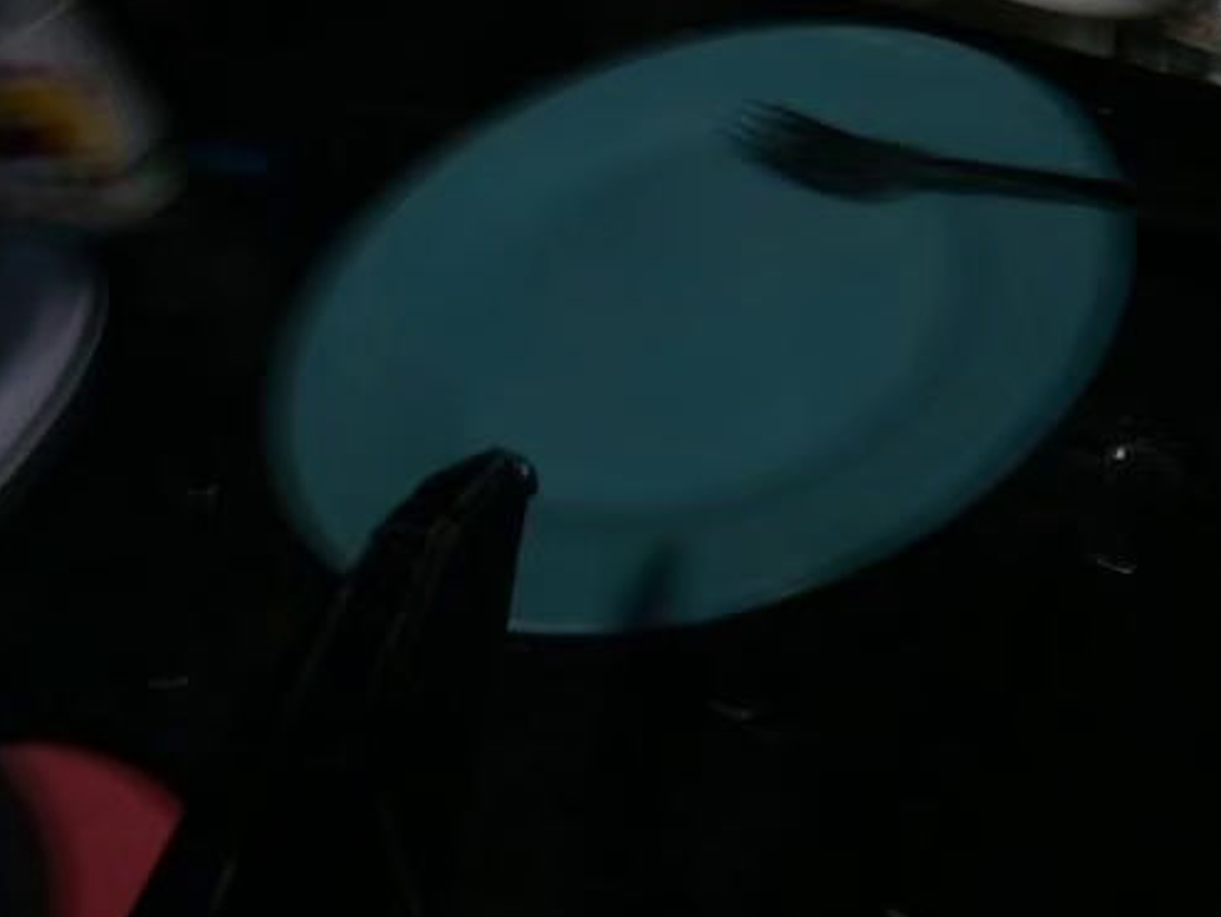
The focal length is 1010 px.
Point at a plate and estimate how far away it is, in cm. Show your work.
Position in the image: (760, 379)
Edges: (280, 484), (1053, 203)
Apparent size = sqrt((1053 - 280)**2 + (484 - 203)**2) = 822 px
Actual size ~ 18.8 cm
Depth = focal length * actual size / apparent size = 1010 * 18.8 / 822 = 23.1 cm
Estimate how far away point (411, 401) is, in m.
0.246
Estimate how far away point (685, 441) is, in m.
0.219
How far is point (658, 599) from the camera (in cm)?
18.4
